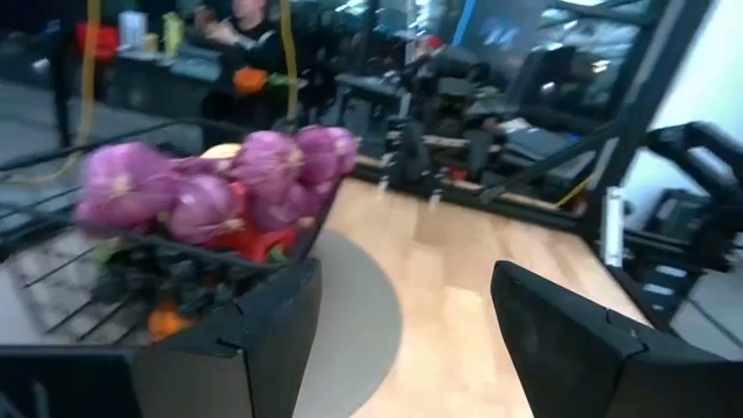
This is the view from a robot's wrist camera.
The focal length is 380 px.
jaw tips to the basket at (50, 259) forward along the gripper's pointing direction: 23.8 centimetres
lateral move to align with the basket: left 33.8 centimetres
